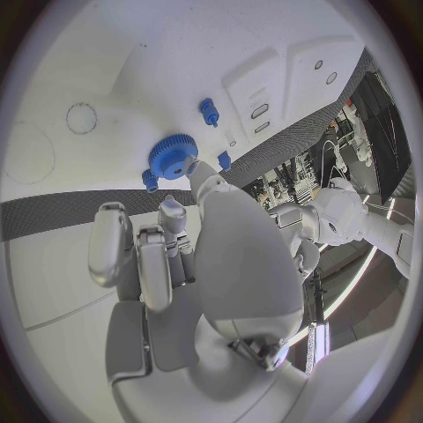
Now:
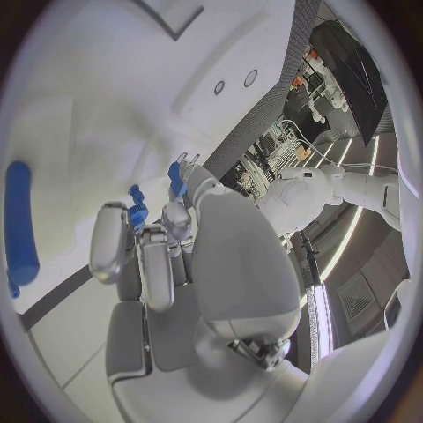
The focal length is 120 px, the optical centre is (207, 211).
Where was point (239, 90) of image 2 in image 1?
[320, 82]
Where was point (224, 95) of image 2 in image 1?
[313, 76]
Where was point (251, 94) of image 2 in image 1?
[321, 95]
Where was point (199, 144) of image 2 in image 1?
[273, 112]
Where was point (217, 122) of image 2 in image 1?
[294, 100]
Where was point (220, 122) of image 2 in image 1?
[295, 104]
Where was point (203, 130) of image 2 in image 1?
[285, 97]
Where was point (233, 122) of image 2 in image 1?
[297, 116]
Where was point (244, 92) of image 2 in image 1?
[320, 88]
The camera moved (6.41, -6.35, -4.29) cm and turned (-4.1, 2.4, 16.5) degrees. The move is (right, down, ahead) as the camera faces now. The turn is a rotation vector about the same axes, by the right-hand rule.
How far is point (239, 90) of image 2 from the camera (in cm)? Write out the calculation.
In image 1: (320, 82)
Lens distortion: too large to triangulate
Depth ≈ 11.6 cm
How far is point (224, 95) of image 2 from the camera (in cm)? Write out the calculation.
In image 1: (313, 76)
Lens distortion: too large to triangulate
Depth ≈ 11.0 cm
